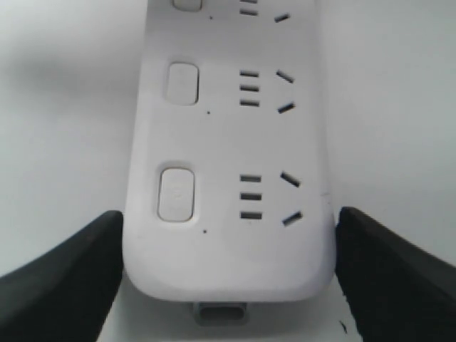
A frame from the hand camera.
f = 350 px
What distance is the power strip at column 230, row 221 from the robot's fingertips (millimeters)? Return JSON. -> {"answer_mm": 11}
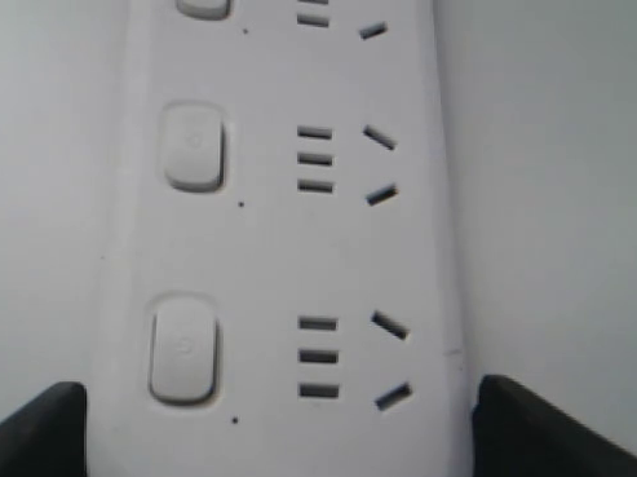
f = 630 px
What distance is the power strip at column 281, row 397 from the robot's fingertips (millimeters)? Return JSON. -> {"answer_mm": 12}
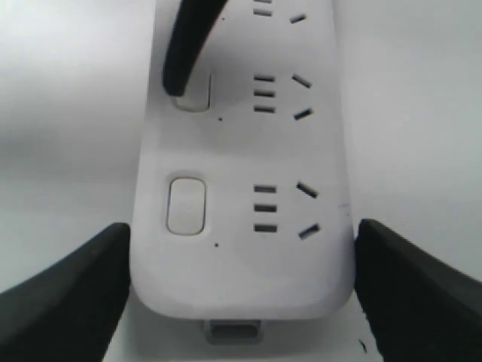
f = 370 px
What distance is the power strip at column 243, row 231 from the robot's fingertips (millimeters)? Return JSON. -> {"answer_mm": 11}
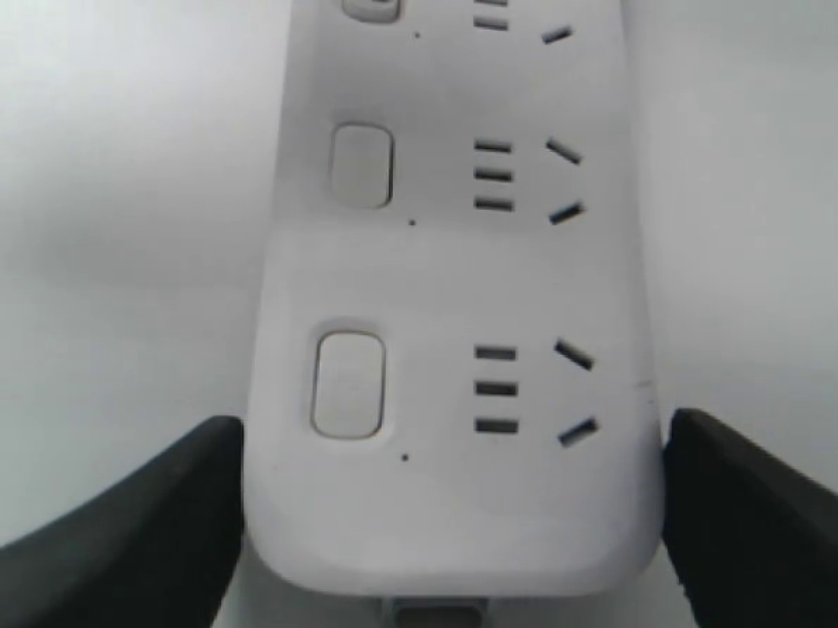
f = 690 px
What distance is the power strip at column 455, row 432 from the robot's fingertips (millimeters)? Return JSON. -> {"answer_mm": 11}
